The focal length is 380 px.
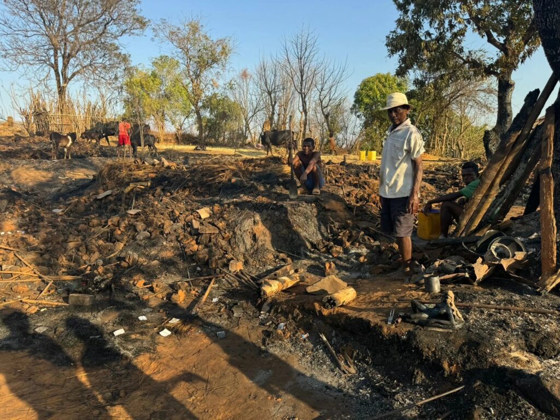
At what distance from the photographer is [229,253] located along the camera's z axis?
5.06m

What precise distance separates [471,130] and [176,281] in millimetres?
16659

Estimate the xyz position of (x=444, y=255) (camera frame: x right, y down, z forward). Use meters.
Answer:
(1.85, 0.51, 4.25)

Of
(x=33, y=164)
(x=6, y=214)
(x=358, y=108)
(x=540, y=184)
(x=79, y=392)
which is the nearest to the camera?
(x=79, y=392)

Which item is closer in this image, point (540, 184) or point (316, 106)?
point (540, 184)

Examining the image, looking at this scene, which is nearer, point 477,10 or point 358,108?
point 477,10

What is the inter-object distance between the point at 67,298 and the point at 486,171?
16.7 feet

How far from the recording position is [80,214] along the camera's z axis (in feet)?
23.2

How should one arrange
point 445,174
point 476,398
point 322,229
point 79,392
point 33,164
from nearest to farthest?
point 476,398 < point 79,392 < point 322,229 < point 445,174 < point 33,164

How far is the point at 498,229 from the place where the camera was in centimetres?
415

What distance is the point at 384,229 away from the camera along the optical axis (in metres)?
3.96

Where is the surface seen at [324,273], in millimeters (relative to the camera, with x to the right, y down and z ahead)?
(550, 786, 4648)

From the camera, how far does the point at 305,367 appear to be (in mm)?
2924

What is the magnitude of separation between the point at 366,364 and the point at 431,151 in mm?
15530

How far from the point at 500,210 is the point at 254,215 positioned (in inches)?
124

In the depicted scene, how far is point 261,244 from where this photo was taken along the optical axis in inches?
206

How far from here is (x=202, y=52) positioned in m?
23.9

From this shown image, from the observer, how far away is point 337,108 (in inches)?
766

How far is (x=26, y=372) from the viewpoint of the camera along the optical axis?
299 cm

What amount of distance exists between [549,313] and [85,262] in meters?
5.20

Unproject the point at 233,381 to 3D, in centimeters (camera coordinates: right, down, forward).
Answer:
(-35, 128, 281)

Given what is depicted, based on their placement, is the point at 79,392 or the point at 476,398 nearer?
the point at 476,398

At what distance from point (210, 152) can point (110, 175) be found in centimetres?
947
